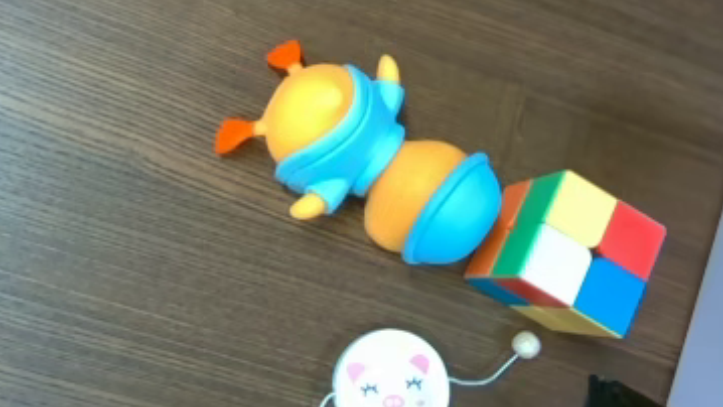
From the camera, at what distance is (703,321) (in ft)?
1.08

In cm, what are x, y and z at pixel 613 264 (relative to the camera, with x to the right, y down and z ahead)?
(9.7, 2.4, 27.3)

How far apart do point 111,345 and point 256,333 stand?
0.200ft

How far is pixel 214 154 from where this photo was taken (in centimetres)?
28.4

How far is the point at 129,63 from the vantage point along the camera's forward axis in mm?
278

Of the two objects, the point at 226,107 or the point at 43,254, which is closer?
the point at 43,254

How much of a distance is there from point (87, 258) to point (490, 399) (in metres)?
0.19

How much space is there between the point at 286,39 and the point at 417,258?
0.384 feet

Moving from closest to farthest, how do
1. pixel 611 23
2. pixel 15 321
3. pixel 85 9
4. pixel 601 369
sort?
pixel 15 321
pixel 85 9
pixel 601 369
pixel 611 23

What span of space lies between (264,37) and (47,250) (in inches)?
5.32

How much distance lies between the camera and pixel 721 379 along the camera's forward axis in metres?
0.30

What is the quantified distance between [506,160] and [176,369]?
0.18m

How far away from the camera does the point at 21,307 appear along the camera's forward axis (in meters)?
0.25

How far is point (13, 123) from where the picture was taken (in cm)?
26.0

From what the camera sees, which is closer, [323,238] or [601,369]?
[323,238]

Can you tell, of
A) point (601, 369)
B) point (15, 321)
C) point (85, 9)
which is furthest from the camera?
point (601, 369)

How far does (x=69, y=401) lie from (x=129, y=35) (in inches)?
6.26

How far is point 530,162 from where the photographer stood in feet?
1.07

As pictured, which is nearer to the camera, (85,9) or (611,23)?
(85,9)

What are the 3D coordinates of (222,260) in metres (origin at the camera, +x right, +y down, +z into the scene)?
(-0.061, 0.025, 0.279)

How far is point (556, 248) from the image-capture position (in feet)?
0.88

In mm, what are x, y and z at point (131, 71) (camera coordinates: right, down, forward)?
(-102, -59, 278)

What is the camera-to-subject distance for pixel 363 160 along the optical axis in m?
0.26
